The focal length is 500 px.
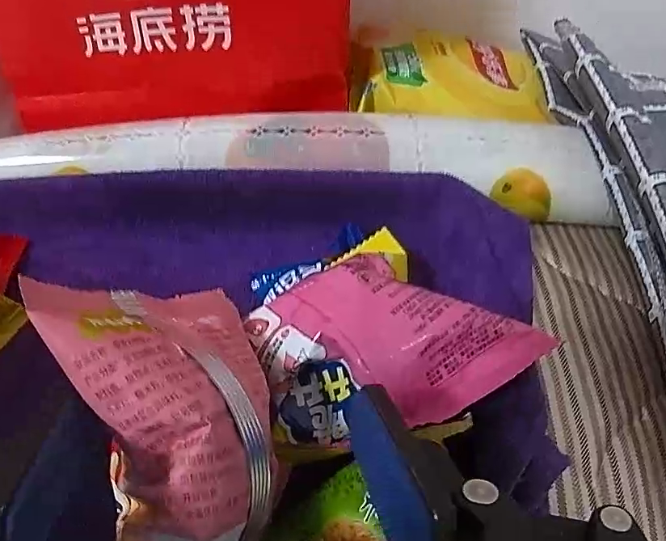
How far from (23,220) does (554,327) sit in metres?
0.289

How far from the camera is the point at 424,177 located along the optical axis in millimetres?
243

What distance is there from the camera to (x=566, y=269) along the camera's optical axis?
25.9 cm

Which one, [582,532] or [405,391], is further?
[405,391]

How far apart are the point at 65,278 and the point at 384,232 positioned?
0.157 meters

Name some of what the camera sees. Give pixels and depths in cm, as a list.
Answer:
- green packet [338,530]: 12.1 cm
- purple towel [128,215]: 24.3 cm
- pink packet [168,385]: 9.9 cm
- rolled fruit-print sheet [208,150]: 24.3 cm

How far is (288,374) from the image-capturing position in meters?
0.144

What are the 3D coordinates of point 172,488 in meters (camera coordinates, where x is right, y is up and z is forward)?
(-0.031, -0.045, 0.092)

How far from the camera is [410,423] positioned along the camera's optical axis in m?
0.135

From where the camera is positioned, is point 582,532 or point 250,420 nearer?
point 582,532

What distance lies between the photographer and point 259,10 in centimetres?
23.7

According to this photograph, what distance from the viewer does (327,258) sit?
0.777 ft

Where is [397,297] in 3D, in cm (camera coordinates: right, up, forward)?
(2.0, -0.8, 15.2)

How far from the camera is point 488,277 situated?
21.1 cm

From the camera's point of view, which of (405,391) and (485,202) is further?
(485,202)

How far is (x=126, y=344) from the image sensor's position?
0.099m

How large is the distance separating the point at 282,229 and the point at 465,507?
18.7 centimetres

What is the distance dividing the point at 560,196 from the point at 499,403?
15.3 cm
